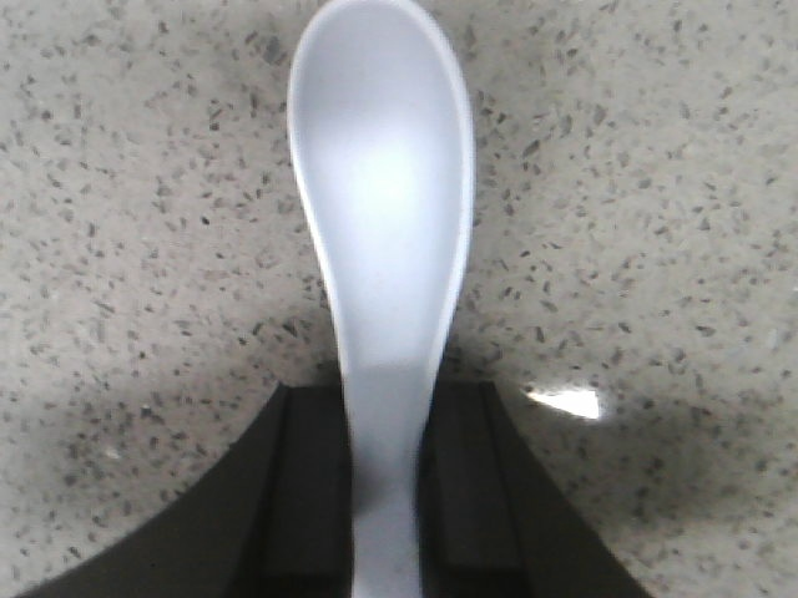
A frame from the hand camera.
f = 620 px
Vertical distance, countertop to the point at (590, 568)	6.5 cm
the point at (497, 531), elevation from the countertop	6.1 cm
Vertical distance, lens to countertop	13.4 cm
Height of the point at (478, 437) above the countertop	4.1 cm
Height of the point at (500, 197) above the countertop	0.0 cm
